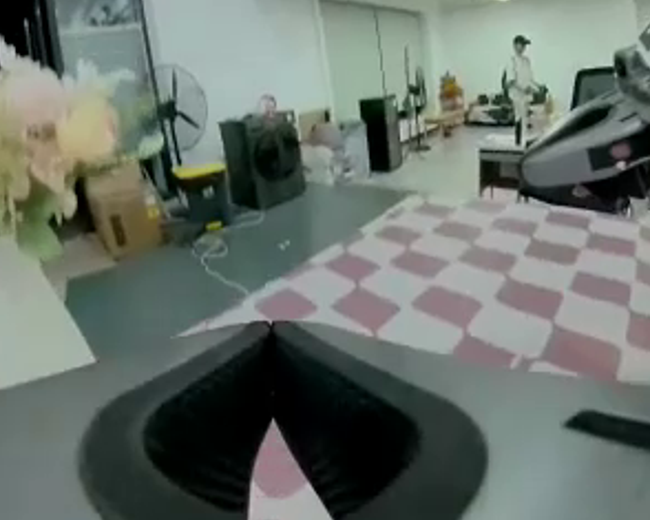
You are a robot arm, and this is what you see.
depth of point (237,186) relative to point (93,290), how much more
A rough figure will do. 1.2 m
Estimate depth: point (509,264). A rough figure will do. 0.5 m
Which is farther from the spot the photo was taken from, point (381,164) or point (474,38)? point (474,38)
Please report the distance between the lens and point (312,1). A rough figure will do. 3.5 m
